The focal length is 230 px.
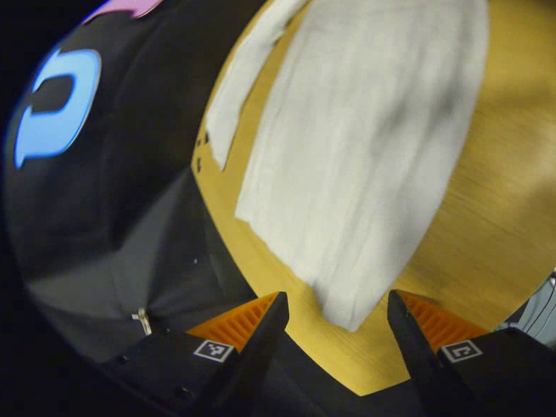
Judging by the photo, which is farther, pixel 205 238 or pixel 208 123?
pixel 205 238

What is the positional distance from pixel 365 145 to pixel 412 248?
8.4 centimetres

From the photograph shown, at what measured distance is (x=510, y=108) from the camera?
54 millimetres

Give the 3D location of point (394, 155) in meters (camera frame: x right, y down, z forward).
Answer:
(0.070, -0.037, 0.120)

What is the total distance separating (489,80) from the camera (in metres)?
0.060

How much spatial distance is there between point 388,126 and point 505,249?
0.111 metres

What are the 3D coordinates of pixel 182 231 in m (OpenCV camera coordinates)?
(-0.307, 0.083, 0.667)

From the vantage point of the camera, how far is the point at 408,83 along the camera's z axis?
105 mm

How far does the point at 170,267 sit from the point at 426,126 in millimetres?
723

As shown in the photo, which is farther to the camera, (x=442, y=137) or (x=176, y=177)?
(x=176, y=177)

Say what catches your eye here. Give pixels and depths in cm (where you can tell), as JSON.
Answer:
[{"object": "trousers", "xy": [353, 143], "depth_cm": 14.9}, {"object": "table", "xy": [522, 171]}]

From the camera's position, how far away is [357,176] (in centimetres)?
14.7

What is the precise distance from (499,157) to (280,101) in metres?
0.232

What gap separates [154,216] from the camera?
2.060ft

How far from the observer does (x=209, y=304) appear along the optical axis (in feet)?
2.016

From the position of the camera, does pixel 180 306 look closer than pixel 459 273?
No

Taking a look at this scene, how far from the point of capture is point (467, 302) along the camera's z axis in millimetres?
80

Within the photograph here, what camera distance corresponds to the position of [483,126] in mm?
71
